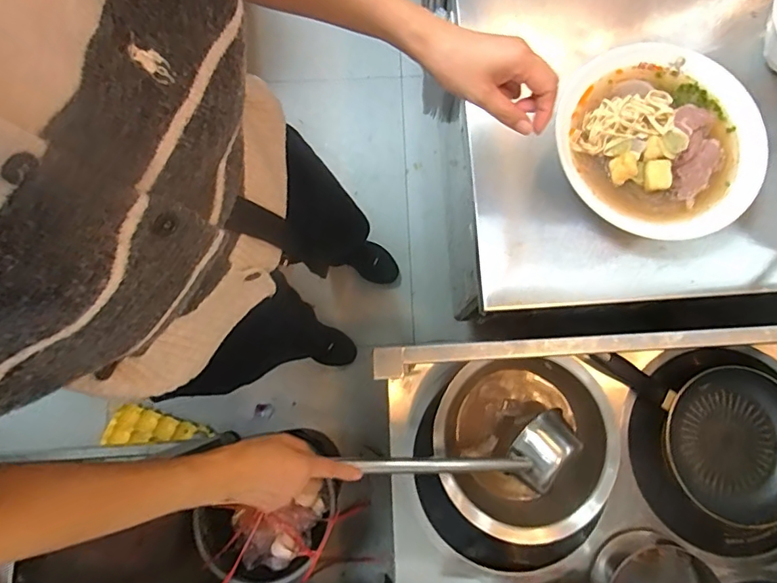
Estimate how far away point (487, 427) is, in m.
0.687
